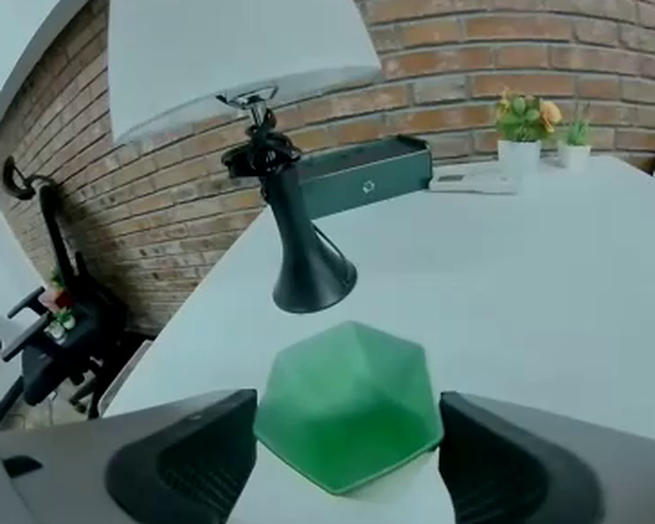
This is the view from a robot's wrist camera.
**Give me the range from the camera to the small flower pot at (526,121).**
13.5 inches

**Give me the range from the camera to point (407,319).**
9.3 inches

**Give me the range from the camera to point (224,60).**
4.4 inches

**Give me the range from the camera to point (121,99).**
5.1 inches

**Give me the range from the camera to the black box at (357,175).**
17.1 inches

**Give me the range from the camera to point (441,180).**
17.0 inches

